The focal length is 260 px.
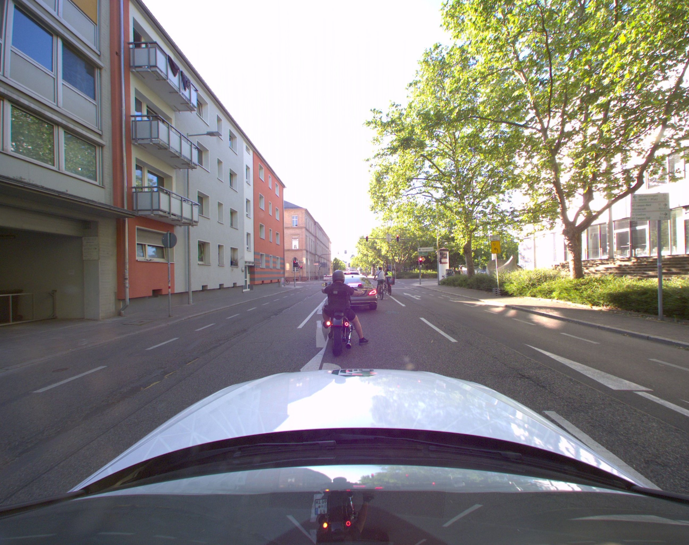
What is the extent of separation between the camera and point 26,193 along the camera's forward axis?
634cm

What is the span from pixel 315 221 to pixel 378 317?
53.1 meters

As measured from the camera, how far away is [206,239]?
15.1 m

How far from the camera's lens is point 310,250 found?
54178mm

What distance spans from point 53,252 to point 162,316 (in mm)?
4100

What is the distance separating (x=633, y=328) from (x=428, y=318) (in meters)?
4.92

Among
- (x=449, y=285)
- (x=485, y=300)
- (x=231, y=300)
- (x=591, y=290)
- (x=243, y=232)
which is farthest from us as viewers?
(x=449, y=285)

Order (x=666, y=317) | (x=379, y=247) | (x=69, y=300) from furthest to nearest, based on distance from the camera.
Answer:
(x=379, y=247), (x=69, y=300), (x=666, y=317)

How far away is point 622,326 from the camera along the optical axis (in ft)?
22.1

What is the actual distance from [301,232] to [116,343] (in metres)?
43.4

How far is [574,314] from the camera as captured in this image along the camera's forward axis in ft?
27.9

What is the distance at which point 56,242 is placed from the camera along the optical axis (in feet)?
29.8

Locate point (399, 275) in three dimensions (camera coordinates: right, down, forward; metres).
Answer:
(10.78, 0.96, 55.05)

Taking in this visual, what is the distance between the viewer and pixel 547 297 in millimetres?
11731

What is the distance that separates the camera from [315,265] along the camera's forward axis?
6030 centimetres

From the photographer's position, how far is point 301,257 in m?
48.6

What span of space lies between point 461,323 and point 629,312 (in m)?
5.64

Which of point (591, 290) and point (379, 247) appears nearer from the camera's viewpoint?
point (591, 290)

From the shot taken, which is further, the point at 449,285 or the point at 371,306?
the point at 449,285

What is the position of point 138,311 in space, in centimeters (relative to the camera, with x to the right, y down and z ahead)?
(-850, 160, 1040)

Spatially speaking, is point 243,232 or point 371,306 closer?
point 371,306

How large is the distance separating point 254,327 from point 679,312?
11.8 meters

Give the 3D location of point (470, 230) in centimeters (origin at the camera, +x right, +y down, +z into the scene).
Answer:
(974, -323, 2071)
